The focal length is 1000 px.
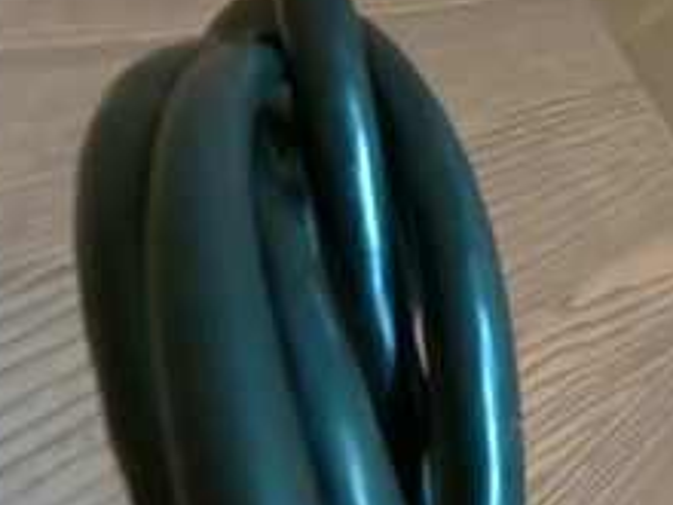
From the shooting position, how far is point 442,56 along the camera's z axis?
24.64 inches

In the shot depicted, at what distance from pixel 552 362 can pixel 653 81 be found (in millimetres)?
329

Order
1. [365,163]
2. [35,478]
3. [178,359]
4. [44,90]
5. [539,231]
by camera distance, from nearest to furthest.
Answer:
1. [178,359]
2. [365,163]
3. [35,478]
4. [44,90]
5. [539,231]

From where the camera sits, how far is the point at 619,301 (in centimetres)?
61.6

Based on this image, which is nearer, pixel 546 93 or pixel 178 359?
pixel 178 359

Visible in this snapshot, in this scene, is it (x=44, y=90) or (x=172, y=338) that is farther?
(x=44, y=90)

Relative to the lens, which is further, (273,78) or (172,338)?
(273,78)

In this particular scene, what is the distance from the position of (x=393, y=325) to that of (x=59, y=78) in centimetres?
39.4

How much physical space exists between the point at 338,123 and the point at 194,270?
2.4 cm

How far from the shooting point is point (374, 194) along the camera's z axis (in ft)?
0.27

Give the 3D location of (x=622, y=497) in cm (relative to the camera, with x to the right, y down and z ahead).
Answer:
(15.8, 13.5, 52.8)

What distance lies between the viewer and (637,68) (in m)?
0.78

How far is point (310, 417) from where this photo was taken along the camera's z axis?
0.06 metres

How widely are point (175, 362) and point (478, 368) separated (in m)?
0.03

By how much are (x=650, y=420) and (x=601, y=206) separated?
0.15 metres

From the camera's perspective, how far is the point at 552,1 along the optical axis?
2.464 ft

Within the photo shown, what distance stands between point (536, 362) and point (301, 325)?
1.617 feet

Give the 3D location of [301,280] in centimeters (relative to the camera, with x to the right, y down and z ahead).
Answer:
(-0.2, 0.2, 6.7)

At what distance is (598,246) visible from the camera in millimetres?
632

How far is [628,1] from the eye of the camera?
77.3 centimetres

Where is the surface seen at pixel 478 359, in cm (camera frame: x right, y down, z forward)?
(1.1, 0.8, 7.7)

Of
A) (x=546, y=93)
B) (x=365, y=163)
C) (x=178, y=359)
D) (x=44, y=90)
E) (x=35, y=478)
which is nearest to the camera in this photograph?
(x=178, y=359)

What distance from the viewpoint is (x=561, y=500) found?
1.640 ft
